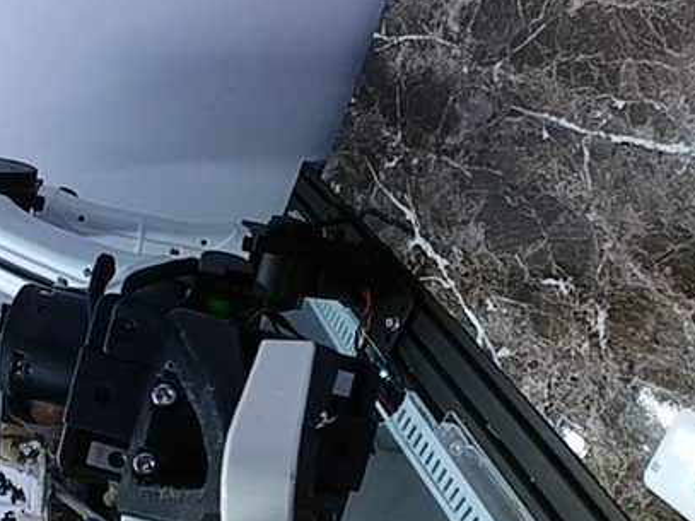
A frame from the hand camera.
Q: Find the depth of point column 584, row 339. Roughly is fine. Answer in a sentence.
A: That's 387 mm.
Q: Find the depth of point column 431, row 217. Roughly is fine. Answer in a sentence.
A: That's 545 mm.
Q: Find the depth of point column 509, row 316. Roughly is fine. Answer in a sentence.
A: That's 449 mm.
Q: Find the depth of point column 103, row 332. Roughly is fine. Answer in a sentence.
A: That's 176 mm.
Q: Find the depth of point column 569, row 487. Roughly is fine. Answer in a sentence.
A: That's 373 mm.
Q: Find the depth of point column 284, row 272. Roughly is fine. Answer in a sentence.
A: That's 522 mm.
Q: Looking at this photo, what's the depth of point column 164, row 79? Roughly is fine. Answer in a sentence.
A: I'd say 622 mm.
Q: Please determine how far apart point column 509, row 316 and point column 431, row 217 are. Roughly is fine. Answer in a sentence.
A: My estimate is 137 mm.
